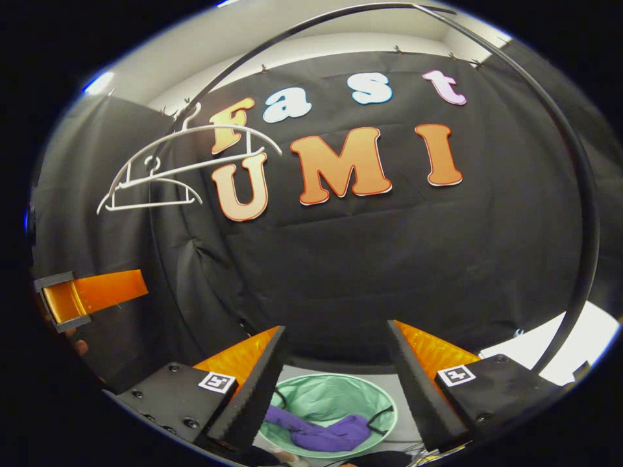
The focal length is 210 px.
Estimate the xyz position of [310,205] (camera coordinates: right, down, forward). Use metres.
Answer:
(-0.005, -0.133, 0.850)

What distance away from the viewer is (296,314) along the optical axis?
1.005 metres

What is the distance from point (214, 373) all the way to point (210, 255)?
1122 millimetres

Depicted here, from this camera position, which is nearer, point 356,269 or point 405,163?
point 405,163

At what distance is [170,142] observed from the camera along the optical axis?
38.58 inches

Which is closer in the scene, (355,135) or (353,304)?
(355,135)

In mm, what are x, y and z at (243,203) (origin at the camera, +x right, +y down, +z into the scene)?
(-327, -163, 939)

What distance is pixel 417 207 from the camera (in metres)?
0.745

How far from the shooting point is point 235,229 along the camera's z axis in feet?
3.271

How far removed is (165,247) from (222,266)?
35.1cm

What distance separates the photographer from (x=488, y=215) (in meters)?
0.656

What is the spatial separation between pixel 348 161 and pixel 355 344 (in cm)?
103.7

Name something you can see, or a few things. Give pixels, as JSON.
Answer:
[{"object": "black rail", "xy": [575, 162]}, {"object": "round green hamper", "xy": [329, 392]}, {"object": "crumpled purple garment", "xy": [323, 431]}, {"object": "white panel", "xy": [593, 336]}]

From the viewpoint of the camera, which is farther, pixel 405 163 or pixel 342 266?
pixel 342 266

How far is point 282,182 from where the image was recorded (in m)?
0.870

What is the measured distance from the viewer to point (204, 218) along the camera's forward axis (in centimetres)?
104.5

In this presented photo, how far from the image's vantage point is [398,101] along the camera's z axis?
68.1 centimetres

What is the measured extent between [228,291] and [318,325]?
559 millimetres
